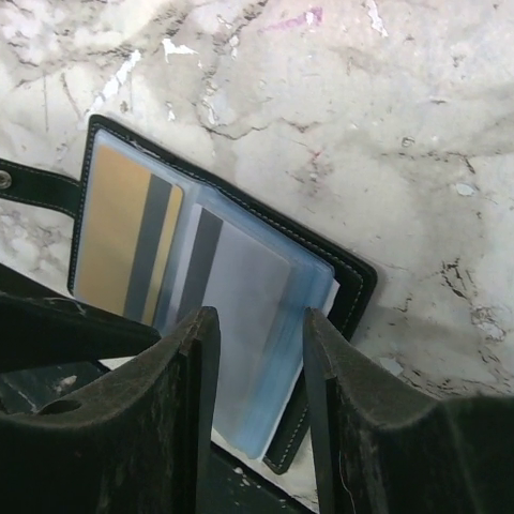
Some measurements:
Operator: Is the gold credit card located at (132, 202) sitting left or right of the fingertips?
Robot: left
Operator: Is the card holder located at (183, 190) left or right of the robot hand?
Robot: left
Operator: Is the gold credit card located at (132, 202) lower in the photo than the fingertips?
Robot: no
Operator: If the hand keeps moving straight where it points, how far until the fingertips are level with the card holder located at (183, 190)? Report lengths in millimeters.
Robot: 65 mm
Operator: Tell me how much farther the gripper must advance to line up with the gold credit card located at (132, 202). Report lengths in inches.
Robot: 3.0 in
